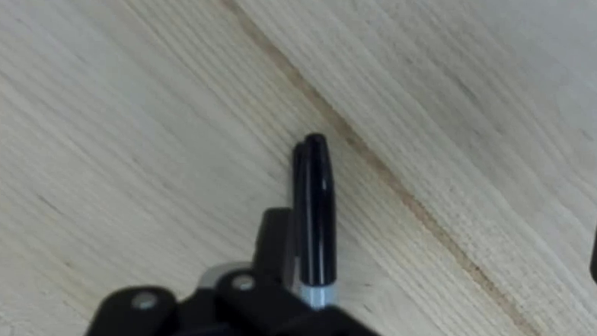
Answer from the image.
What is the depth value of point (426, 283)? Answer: approx. 0.199 m
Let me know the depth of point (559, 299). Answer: approx. 0.202 m
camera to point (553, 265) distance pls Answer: approx. 0.200 m
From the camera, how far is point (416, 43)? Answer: approx. 0.186 m
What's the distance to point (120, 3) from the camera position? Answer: approx. 0.182 m
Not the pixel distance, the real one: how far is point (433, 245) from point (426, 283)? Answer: approx. 0.014 m
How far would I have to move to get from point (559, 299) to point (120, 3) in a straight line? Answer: approx. 0.184 m
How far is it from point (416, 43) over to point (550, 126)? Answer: approx. 0.057 m
